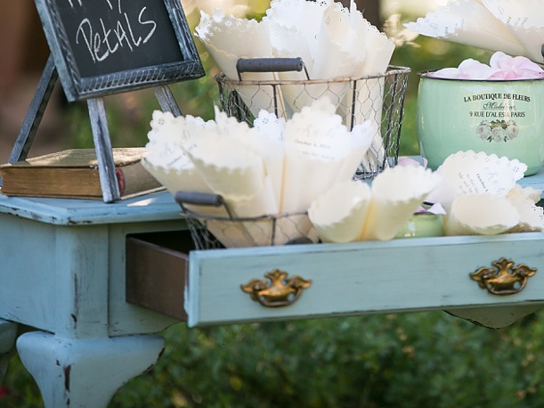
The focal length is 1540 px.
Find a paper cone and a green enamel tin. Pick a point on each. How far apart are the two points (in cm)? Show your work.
Paper cone: at (468, 27), depth ~ 193.9 cm
Green enamel tin: at (485, 118), depth ~ 182.3 cm
Gap across the image ~ 11.7 cm
Depth gap = 193.9 - 182.3 = 11.6 cm
Straight-line distance = sqrt(gap across the image**2 + depth gap**2) = sqrt(11.7**2 + 11.6**2) = 16.5 cm
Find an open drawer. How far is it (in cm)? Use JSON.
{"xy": [346, 278], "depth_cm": 156.5}
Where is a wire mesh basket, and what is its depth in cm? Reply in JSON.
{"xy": [308, 90], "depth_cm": 179.5}
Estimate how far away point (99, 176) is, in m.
1.695
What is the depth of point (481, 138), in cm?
182.6
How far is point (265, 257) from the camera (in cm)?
154.2
